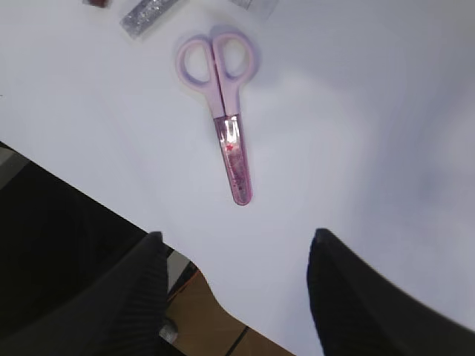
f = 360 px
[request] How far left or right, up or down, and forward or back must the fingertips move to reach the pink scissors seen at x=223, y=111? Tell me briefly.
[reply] Travel 0.006 meters left, 0.001 meters up and 0.148 meters forward.
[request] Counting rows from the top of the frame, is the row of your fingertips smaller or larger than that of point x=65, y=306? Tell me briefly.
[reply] The row number is smaller for the fingertips.
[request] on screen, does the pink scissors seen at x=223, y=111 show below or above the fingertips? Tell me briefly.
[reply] In the photo, the pink scissors seen at x=223, y=111 is above the fingertips.
